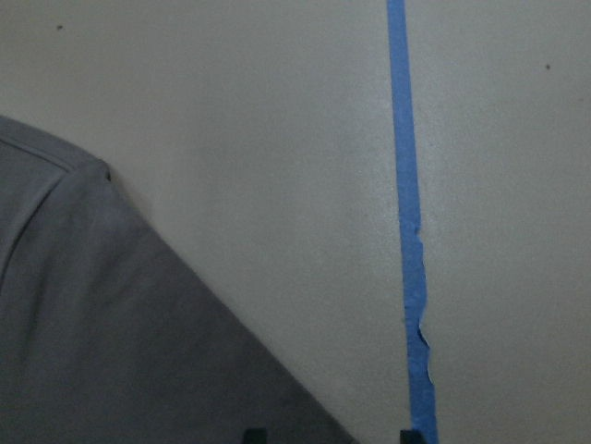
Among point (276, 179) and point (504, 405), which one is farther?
point (276, 179)

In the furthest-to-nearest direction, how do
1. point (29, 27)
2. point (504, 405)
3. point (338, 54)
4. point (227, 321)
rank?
point (29, 27) > point (338, 54) > point (227, 321) > point (504, 405)

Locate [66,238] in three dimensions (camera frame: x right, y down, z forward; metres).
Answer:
(-0.119, 0.009, 0.221)

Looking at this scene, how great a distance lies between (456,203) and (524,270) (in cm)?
4.1

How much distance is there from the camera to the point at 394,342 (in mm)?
184

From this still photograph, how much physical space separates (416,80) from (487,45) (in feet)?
0.15

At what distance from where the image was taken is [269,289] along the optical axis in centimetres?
19.9

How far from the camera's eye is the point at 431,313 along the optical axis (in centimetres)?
18.6

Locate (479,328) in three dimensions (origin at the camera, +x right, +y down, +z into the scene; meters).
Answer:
(0.078, 0.046, 0.182)

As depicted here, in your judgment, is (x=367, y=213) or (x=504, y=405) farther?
(x=367, y=213)

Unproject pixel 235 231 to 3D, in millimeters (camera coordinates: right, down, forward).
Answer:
(-30, 6, 212)

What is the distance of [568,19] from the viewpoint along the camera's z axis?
9.27 inches

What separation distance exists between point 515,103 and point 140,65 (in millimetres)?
215

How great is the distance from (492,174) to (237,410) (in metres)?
0.16

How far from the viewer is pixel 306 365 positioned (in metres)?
0.18

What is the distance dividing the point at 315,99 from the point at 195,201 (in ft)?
0.28

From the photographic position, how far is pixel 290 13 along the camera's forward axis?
0.857 feet

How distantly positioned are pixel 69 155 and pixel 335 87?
153 millimetres

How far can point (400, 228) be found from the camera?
0.664ft

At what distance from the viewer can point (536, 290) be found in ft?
0.60

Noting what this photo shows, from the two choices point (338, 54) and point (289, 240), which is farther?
point (338, 54)

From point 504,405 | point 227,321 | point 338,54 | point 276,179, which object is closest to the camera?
point 504,405

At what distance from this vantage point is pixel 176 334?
19.6 cm
